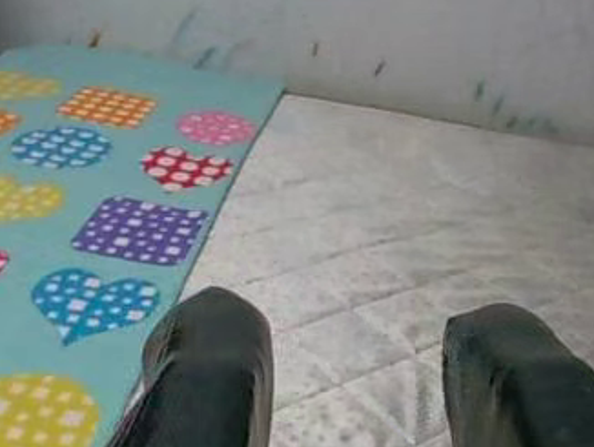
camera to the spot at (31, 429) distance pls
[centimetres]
57.0 cm from the camera.
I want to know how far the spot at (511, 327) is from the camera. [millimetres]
Maybe 87 mm.
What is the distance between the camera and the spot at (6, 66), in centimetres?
Looks like 121.0 cm.
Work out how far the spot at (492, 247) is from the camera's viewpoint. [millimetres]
Looks like 936 mm.
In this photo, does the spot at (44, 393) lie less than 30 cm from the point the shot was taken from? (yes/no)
no
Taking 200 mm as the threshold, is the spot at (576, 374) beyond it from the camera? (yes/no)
no
